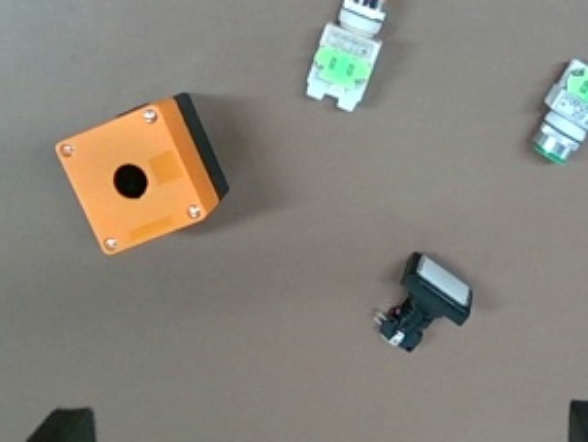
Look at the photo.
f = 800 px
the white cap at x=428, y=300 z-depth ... 53.0 centimeters.
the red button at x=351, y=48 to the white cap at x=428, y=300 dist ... 17.2 centimeters.
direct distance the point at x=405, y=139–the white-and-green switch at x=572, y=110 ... 11.2 centimeters.
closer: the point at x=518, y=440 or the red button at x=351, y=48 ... The red button at x=351, y=48.
